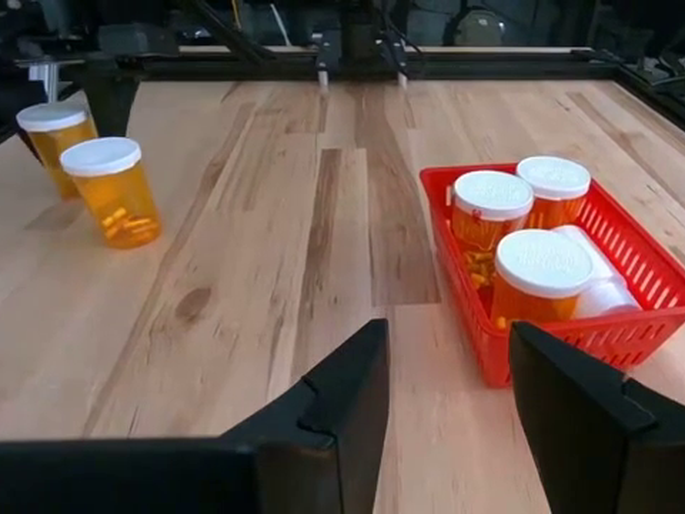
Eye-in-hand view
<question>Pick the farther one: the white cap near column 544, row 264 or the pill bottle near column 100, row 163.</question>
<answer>The pill bottle.</answer>
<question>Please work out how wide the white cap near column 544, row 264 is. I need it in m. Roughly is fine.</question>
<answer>0.04 metres.</answer>
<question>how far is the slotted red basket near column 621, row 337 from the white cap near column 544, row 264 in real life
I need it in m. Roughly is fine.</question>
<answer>0.05 metres.</answer>
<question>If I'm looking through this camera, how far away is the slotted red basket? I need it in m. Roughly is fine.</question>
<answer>0.22 metres.</answer>
